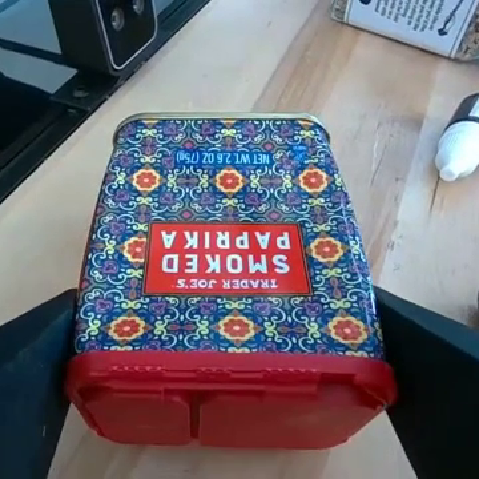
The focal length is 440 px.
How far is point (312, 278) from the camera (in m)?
0.094
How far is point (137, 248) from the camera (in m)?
0.100
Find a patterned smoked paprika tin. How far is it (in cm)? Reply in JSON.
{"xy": [228, 358], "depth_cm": 8.1}
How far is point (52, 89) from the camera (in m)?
0.217
